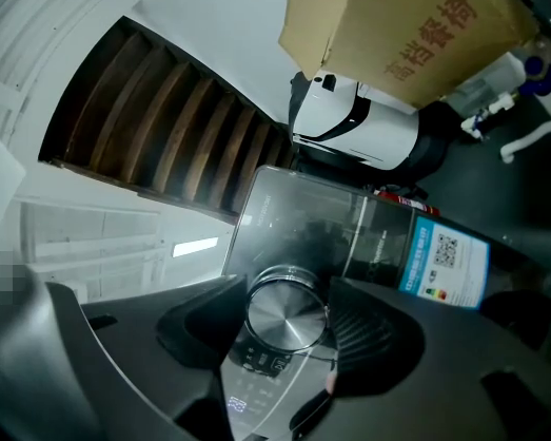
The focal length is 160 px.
### What's the camera depth reading for the point at (358, 126)? Use a full sentence.
Looking through the camera, the point at (358, 126) is about 74.8 cm away.

### Along the viewing direction, how far away is the round silver dial at (284, 318)? Use a full sentence.
By my estimate, the round silver dial at (284, 318) is 9.5 cm from the camera.

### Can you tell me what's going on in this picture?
A dark gripper is positioned at a round silver knob on a dark, glossy appliance, with a cardboard box, a white and black object and a dark slatted structure in the background.

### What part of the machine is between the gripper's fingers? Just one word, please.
Knob

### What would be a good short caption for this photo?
A gripper reaches for the control on a glossy dark appliance.

### I need the actual distance from point (246, 302) to the point at (358, 126), not the on-screen one. Tell me briefly.
Straight-line distance, point (246, 302) to the point at (358, 126): 100.7 cm.

